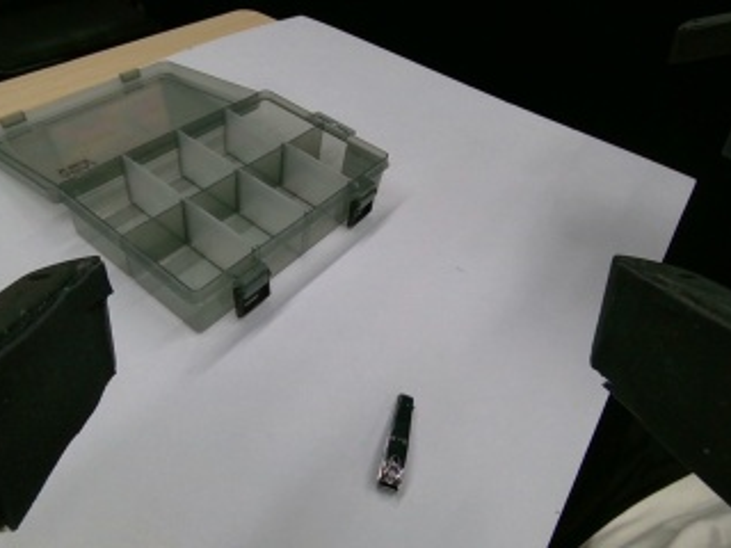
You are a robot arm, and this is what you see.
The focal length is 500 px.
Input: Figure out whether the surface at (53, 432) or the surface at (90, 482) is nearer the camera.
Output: surface at (53, 432)
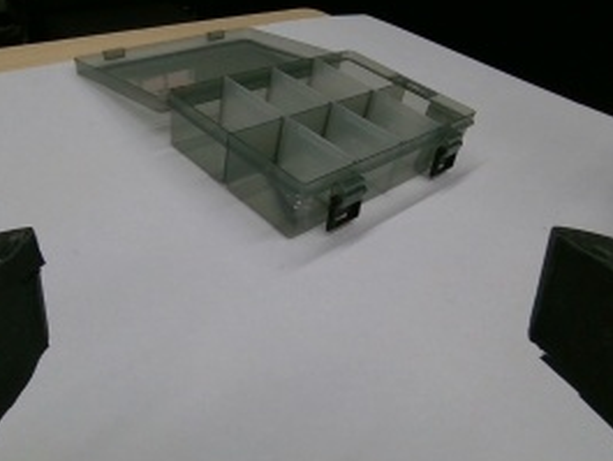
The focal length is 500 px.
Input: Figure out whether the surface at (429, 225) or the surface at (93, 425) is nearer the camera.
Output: surface at (93, 425)
